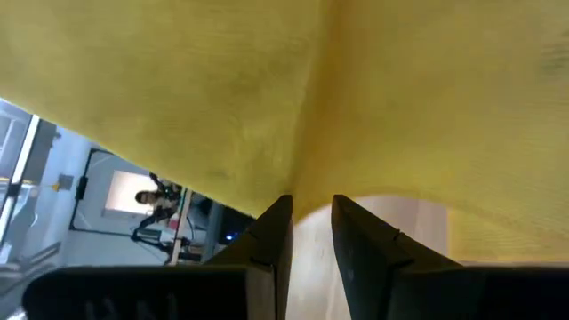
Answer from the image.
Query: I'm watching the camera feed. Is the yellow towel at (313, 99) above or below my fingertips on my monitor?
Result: above
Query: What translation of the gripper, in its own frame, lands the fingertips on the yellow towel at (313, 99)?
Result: right: 0.1 cm; up: 3.8 cm; forward: 3.3 cm
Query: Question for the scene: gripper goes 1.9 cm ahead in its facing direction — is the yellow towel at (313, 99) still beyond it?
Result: yes
